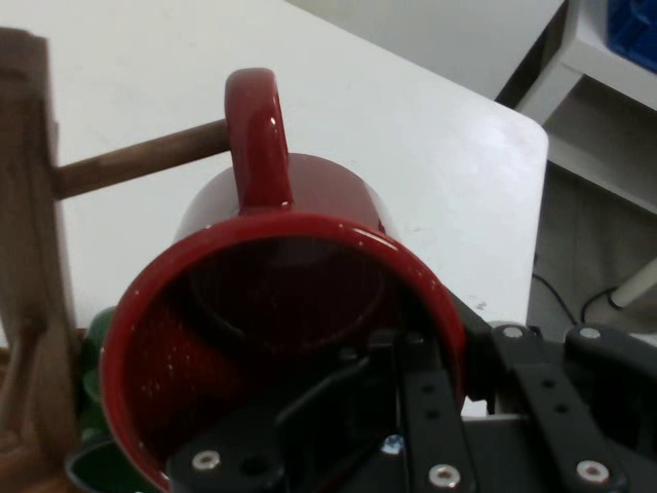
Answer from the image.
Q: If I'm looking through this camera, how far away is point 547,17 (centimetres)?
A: ~102.6 cm
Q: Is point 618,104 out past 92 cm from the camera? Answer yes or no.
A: yes
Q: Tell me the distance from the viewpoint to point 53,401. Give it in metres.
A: ~0.281 m
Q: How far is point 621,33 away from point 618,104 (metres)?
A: ~0.469 m
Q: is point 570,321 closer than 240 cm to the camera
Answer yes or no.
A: yes
